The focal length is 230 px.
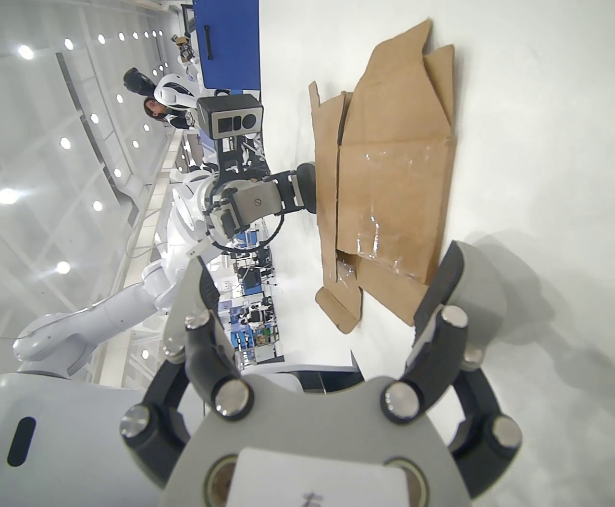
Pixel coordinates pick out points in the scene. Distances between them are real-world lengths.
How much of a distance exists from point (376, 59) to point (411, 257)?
123mm

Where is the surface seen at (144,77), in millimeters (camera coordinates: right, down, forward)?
(-1389, -1357, 1768)

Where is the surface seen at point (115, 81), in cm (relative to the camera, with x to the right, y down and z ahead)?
(-432.6, -351.4, 460.7)

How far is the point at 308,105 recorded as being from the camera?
0.277 metres

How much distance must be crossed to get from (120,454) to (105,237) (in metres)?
5.600

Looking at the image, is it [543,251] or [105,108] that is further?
[105,108]

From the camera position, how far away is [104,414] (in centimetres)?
34.7

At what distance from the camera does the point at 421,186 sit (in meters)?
0.125

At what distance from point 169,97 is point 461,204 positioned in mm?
2390

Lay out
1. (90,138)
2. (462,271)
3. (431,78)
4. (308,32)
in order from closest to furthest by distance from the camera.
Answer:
1. (462,271)
2. (431,78)
3. (308,32)
4. (90,138)

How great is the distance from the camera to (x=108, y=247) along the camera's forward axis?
4.374m

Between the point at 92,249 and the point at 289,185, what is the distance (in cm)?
555.7

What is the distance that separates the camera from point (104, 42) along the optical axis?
4.220 m

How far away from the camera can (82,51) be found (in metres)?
3.872

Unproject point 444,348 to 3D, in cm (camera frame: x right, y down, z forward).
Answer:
(3.8, 3.0, 6.6)

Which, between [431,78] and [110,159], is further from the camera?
[110,159]

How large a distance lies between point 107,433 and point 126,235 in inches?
232.64

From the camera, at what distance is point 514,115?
82mm

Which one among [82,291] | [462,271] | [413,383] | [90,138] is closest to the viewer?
[413,383]

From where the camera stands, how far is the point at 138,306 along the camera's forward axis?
0.523 m

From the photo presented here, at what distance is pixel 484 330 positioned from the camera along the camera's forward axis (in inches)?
2.90

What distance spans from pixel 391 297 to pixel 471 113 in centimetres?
12.0

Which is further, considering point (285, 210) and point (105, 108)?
point (105, 108)
